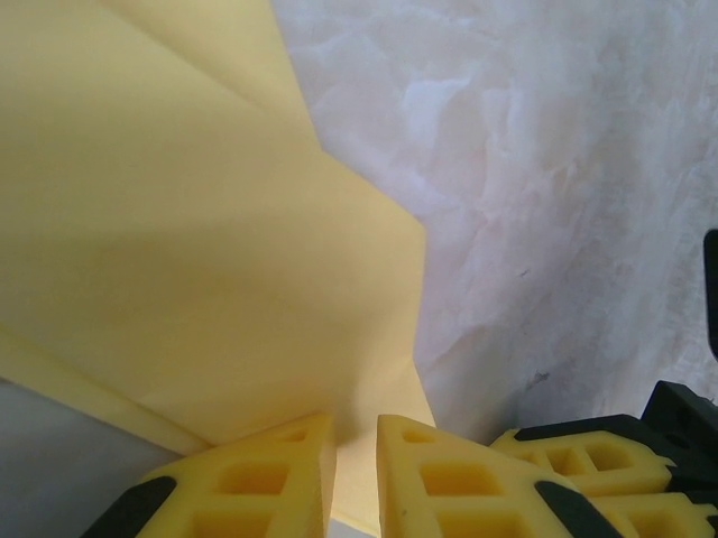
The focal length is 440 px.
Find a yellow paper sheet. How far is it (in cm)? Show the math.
Pixel: (208, 275)
Endpoints: (123, 427), (260, 110)
Apparent size = √((260 - 123)² + (427 - 110)²) = 345 px
Real size ≈ 5.5 cm
Depth = focal length × real size / apparent size = 440 × 5.5 / 345 = 7.0 cm
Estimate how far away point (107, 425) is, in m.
0.066
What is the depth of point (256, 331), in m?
0.079
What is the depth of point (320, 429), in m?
0.081
